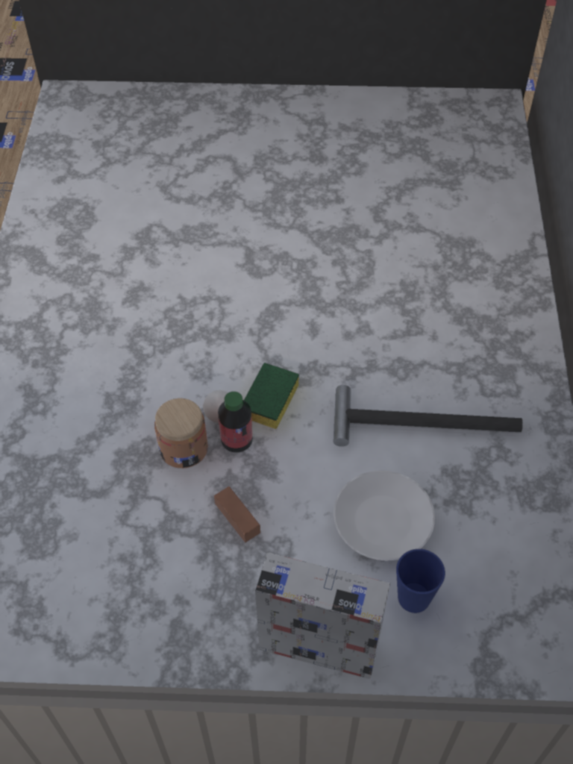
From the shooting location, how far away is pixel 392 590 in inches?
59.67

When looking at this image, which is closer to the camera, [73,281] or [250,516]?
[250,516]

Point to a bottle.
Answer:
(235, 423)

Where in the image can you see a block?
(237, 514)

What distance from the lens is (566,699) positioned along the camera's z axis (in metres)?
1.42

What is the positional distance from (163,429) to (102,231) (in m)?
0.57

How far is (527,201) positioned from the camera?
2012mm

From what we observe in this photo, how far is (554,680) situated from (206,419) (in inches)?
27.55

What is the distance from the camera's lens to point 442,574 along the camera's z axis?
1432 millimetres

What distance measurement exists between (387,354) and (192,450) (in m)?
0.41

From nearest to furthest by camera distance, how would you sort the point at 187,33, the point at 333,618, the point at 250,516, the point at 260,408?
the point at 333,618 < the point at 250,516 < the point at 260,408 < the point at 187,33

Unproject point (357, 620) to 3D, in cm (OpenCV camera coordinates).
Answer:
(9.2, 30.9, 127.6)

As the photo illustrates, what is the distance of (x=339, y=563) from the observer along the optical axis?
1.54 metres

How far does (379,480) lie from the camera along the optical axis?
1610mm

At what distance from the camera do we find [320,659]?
142.6cm

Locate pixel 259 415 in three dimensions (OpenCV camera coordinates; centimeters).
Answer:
(-4.6, 5.8, 167.6)

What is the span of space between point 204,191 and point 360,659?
1.06m

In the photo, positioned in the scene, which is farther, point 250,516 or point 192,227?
point 192,227

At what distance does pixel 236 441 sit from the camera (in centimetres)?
163.4
